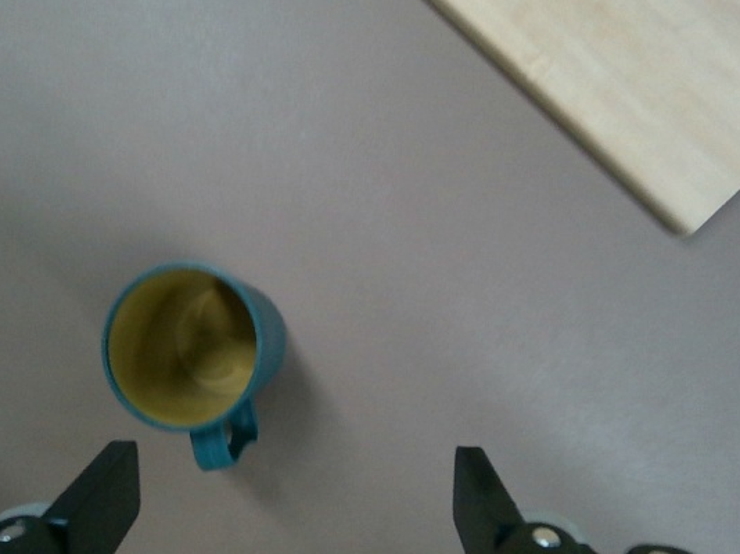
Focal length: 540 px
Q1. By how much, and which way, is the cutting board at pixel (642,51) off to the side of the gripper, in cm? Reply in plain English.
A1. With respect to the gripper tips, the lateral displacement of the cutting board is 21.0 cm to the right.

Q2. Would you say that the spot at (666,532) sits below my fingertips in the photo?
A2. Yes.

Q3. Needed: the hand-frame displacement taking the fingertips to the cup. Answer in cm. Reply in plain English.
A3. In the end effector's own frame, reaching the cup takes a move of 8.2 cm to the left, 0.1 cm up and 19.4 cm forward.

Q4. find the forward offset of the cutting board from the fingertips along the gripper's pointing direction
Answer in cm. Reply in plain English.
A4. Projected onto the approach axis, the distance from the fingertips to the cutting board comes to 19.6 cm.

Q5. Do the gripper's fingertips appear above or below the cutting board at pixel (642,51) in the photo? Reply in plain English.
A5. In the photo, the gripper's fingertips are below the cutting board at pixel (642,51).

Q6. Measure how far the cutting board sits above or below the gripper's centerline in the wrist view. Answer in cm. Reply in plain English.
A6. The up/down offset of the cutting board from the tool axis, in the end effector's frame, is 18.7 cm up.

